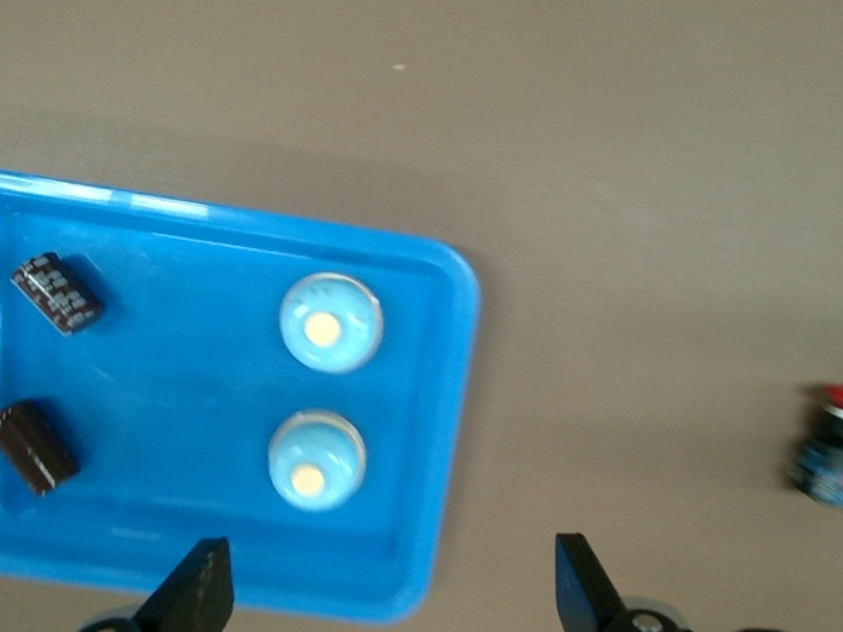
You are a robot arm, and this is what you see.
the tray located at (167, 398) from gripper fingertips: 270 mm
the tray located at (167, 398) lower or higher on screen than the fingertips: higher
